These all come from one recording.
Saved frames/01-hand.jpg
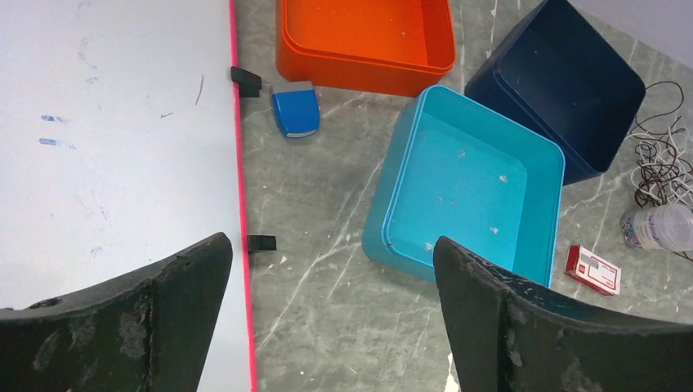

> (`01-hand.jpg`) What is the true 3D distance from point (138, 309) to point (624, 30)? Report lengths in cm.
76.4
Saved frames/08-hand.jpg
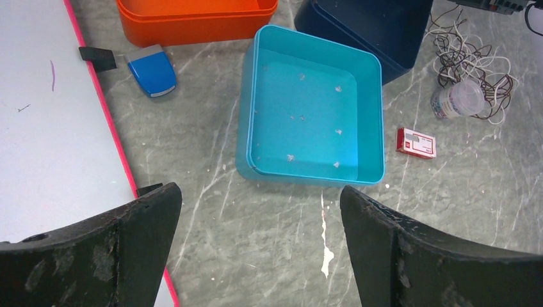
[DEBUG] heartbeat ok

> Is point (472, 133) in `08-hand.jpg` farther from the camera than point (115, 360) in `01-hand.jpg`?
yes
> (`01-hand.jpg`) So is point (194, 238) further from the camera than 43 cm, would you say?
no
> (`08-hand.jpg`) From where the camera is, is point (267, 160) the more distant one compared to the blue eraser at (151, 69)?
yes
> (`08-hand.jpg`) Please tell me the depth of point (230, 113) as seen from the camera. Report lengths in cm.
35.6
